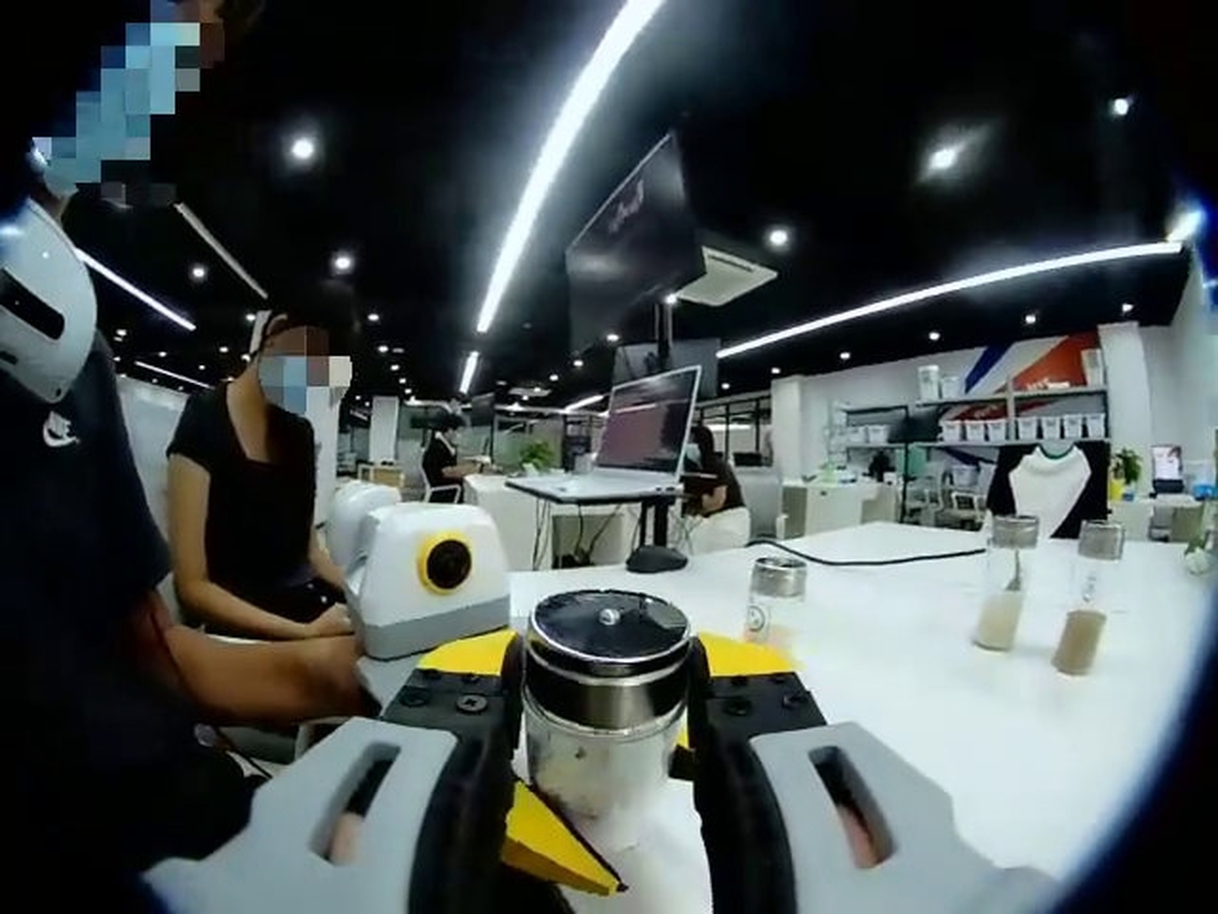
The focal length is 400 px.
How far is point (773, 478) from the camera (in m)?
2.612
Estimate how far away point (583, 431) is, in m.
5.520
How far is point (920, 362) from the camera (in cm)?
408.8
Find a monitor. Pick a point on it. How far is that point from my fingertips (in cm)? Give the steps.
Where the fingertips would meet: at (637, 621), depth ≈ 12.8 cm
Monitor: at (649, 419), depth ≈ 86.6 cm
Ahead = object depth - fingertip depth = 86.6 - 12.8 = 73.8 cm
Right of the fingertips ≈ 8.7 cm
Down from the fingertips ≈ -13.5 cm
Straight-line distance = √(ahead² + right² + down²) = √(73.8² + 8.7² + (-13.5)²) = 75.5 cm
